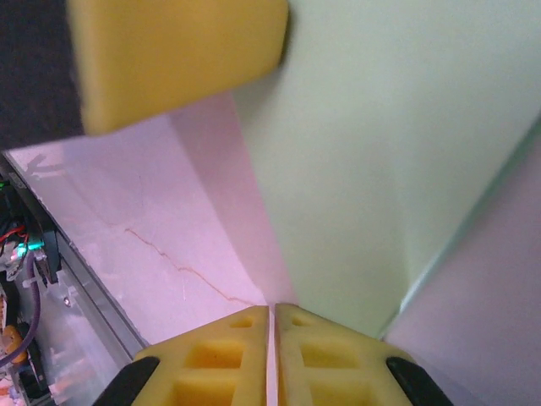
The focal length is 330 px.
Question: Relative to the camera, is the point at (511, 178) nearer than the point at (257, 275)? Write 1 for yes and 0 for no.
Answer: 1

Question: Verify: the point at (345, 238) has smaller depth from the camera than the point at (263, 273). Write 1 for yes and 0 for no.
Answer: 1

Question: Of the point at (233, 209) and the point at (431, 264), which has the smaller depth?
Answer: The point at (431, 264)

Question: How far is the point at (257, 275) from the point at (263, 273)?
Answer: ~3mm

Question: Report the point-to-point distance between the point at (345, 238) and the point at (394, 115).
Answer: ~27mm

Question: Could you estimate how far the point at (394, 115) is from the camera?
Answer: ~58mm

